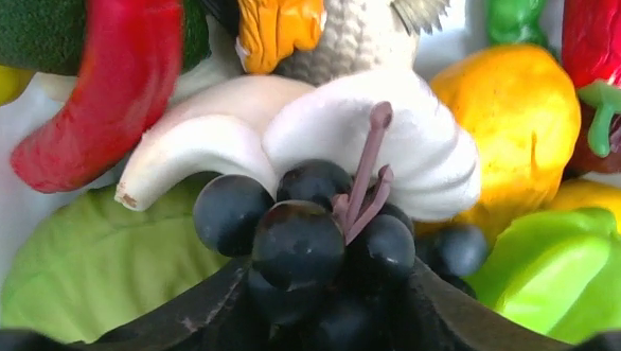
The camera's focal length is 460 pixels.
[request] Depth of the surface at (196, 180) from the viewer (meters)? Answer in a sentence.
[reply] It's roughly 0.144m from the lens.
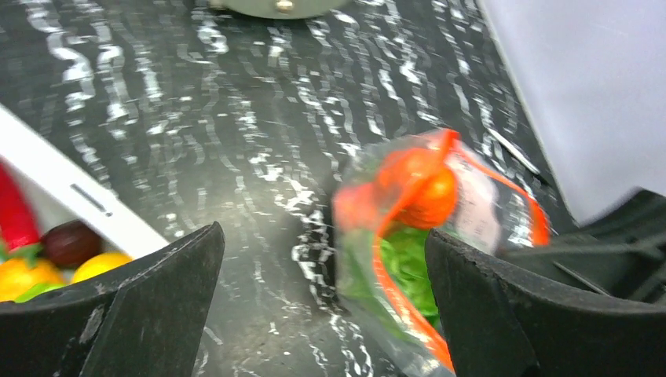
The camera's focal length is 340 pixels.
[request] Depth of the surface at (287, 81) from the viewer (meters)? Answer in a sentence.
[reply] It's roughly 0.490m from the lens.
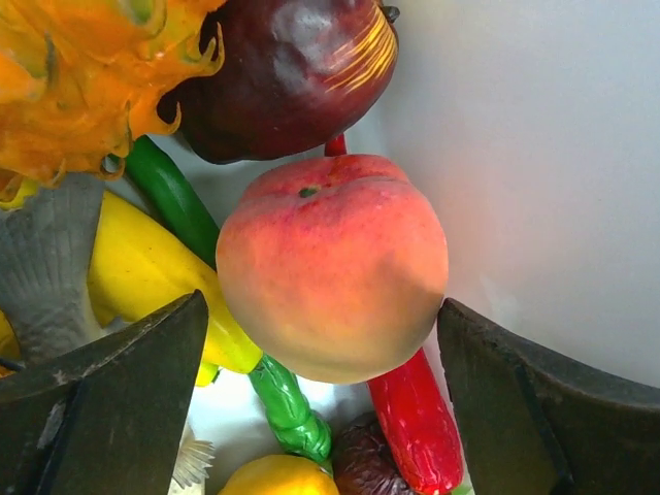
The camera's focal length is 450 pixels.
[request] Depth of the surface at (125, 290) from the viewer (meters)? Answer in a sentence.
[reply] It's roughly 0.139m from the lens.
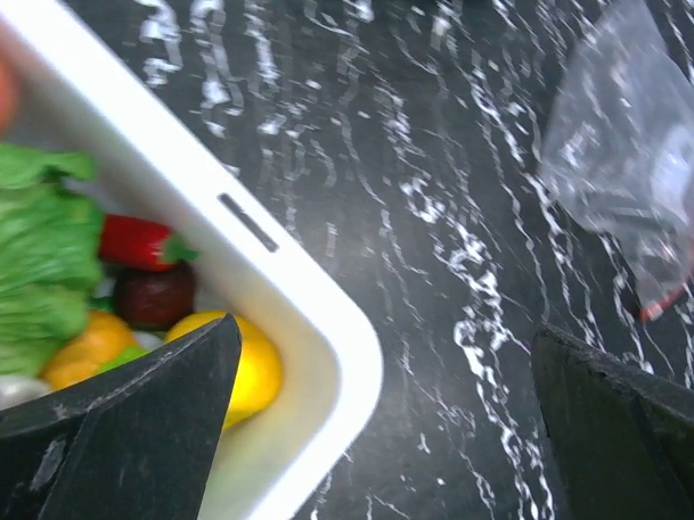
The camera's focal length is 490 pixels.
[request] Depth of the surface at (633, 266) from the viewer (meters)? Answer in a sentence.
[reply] It's roughly 0.494m from the lens.
